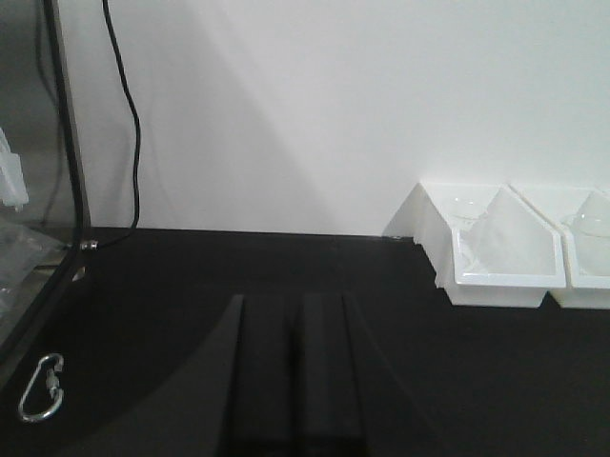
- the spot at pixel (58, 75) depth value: 59.7 cm
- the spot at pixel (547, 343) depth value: 62.6 cm
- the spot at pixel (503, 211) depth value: 79.2 cm
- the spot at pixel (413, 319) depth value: 65.5 cm
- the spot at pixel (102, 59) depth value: 73.4 cm
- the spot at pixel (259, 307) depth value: 10.5 cm
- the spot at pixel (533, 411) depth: 52.2 cm
